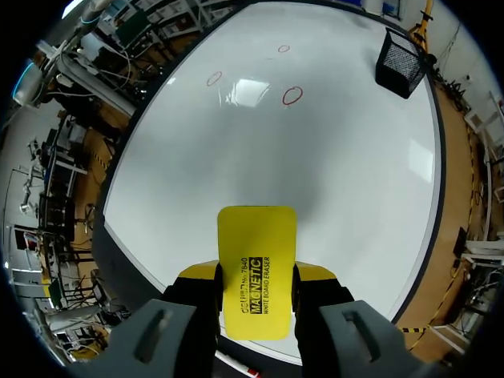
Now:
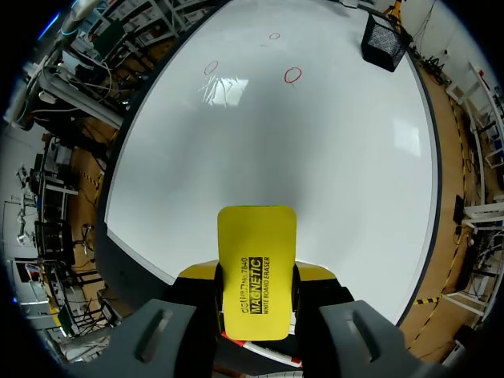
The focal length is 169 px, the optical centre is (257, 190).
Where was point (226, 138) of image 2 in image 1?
[214, 157]
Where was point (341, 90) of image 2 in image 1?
[344, 115]
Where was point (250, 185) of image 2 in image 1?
hidden
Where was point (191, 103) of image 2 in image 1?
[189, 113]
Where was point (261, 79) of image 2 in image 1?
[260, 95]
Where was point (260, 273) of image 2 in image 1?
moved
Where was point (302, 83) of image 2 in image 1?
[302, 104]
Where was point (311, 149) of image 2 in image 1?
[295, 180]
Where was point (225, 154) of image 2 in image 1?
[210, 174]
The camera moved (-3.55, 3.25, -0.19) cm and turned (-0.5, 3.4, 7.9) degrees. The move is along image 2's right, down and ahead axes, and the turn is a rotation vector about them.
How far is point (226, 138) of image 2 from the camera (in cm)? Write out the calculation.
In image 1: (214, 157)
Lens distortion: small
Without the rotation = (214, 157) rotated by (0.5, -3.4, -7.9) degrees = (199, 162)
Parallax in x = 199 - 226 = -27 px
Pixels from centre = 199 - 257 = -58 px
Depth = (focal length * move right - pixels from centre * move ahead) / parallax = (169 * (-3.55) - (-58) * (-0.19)) / (-27) = (-599.95 - 11.02) / (-27) = -610.97 / (-27) = 22.6 cm
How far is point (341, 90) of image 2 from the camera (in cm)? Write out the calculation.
In image 1: (344, 115)
Lens distortion: too large to triangulate
Depth: about 20.0 cm
